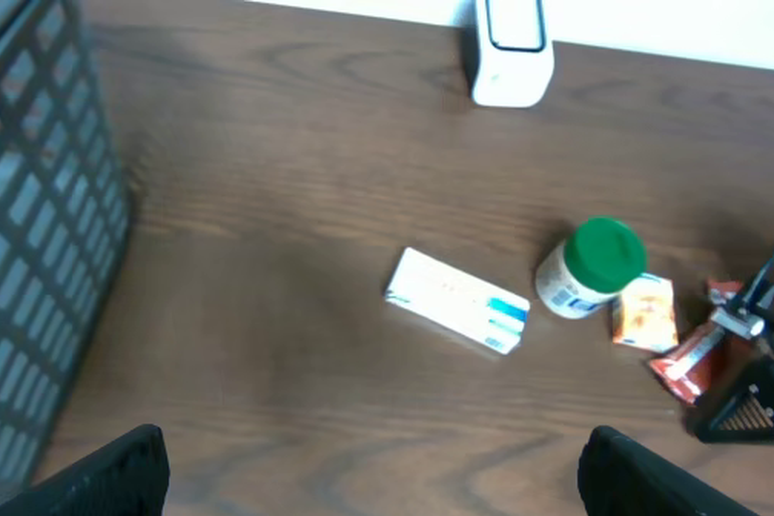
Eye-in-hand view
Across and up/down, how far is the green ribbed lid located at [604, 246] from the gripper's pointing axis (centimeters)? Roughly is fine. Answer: right 20, down 9
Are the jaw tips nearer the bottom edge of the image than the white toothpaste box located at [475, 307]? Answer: yes
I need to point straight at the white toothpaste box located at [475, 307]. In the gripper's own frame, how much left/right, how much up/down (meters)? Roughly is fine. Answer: right 0.09, down 0.15
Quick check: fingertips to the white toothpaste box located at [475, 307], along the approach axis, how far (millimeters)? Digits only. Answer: 318
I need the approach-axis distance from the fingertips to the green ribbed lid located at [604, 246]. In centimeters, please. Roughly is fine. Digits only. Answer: 32
